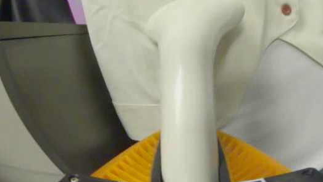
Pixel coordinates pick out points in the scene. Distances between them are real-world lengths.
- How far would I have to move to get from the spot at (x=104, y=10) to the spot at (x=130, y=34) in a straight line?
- 0.055 metres.
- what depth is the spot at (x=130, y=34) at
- 0.235 metres.
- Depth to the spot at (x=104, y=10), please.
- 0.236 metres.
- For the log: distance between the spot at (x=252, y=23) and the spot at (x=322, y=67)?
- 0.128 metres.
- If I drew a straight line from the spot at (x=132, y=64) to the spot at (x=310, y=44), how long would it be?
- 0.239 metres.
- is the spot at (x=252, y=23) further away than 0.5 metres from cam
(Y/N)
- N.
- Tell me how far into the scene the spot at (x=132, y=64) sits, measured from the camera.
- 0.246 metres.
